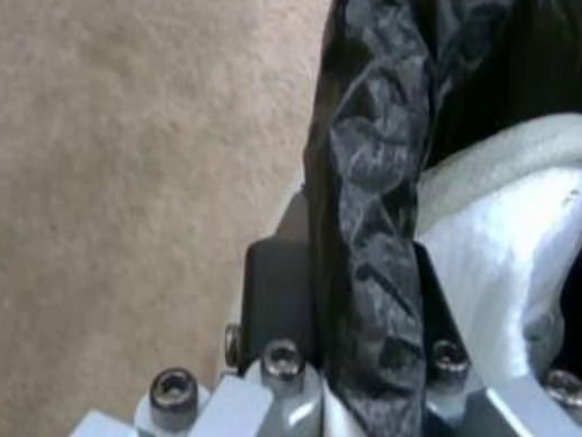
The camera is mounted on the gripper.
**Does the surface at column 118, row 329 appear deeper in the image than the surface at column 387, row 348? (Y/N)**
Y

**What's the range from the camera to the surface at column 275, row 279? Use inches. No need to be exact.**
That's 5 inches.

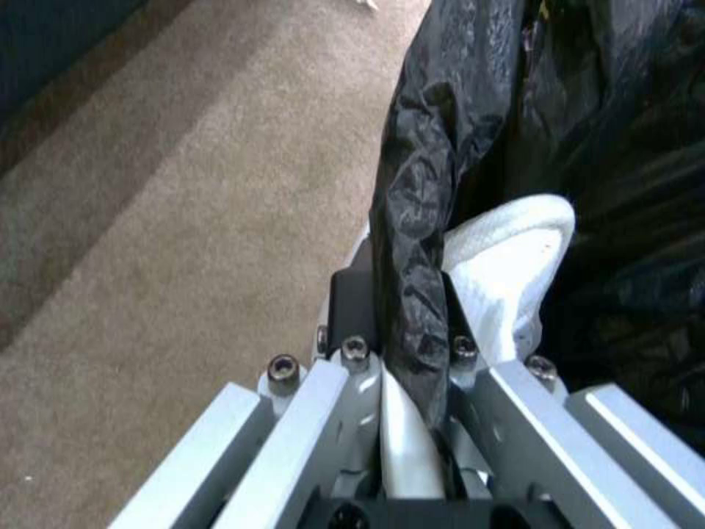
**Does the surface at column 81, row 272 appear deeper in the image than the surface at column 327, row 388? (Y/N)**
Y

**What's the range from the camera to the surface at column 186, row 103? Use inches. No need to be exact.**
That's 21 inches.

